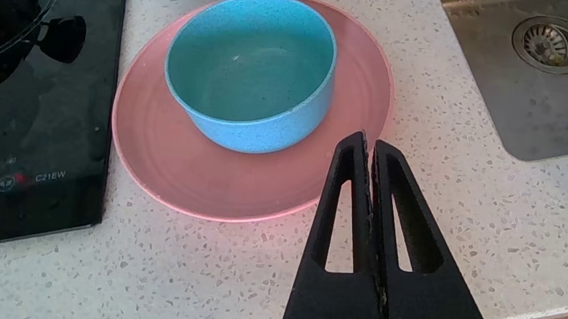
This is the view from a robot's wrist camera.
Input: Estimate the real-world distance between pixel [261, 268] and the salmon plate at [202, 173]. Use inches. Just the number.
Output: 2.5
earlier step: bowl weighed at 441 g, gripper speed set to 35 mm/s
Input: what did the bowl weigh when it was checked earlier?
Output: 441 g
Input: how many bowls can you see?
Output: there's one bowl.
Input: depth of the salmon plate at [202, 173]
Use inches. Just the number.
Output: 9.6
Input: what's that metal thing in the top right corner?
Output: it's a sink with a drain in it.
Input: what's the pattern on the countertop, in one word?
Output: speckled
